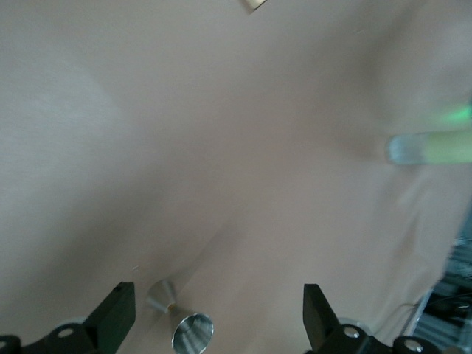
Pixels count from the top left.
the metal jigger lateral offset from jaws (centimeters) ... left: 3.5
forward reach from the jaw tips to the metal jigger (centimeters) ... 16.1
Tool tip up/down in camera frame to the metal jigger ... down
